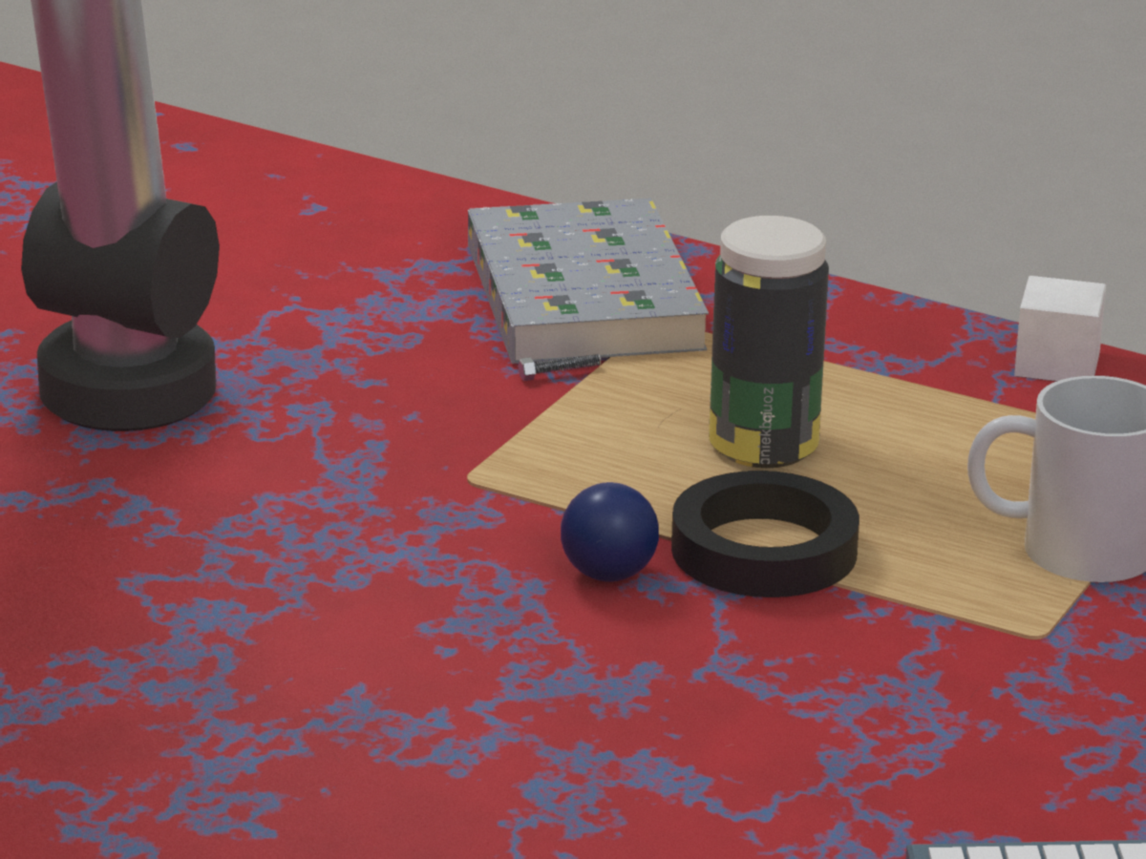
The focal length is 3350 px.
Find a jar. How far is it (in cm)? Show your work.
Location: (768, 341)
Opposite edges: (764, 467), (774, 215)
Apparent size = √((774 - 764)² + (467 - 215)²) = 252 px
Real size ≈ 15.3 cm
Depth = focal length · real size / apparent size = 3350 · 15.3 / 252 = 203.4 cm
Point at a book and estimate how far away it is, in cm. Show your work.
Location: (585, 280)
Opposite edges: (483, 286), (688, 273)
Apparent size = √((688 - 483)² + (286 - 273)²) = 205 px
Real size ≈ 13.7 cm
Depth = focal length · real size / apparent size = 3350 · 13.7 / 205 = 223.9 cm
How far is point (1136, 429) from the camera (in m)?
1.948
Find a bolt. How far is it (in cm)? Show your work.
Location: (553, 366)
Opposite edges: (518, 369), (599, 365)
Apparent size = √((599 - 518)² + (369 - 365)²) = 81 px
Real size ≈ 5.5 cm
Depth = focal length · real size / apparent size = 3350 · 5.5 / 81 = 227.5 cm
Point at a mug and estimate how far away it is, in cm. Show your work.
Location: (1078, 478)
Opposite edges: (1056, 382), (1056, 574)
Apparent size = 574 - 382 = 192 px
Real size ≈ 11.1 cm
Depth = focal length · real size / apparent size = 3350 · 11.1 / 192 = 193.7 cm
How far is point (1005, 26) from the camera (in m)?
5.136
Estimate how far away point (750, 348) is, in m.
2.000
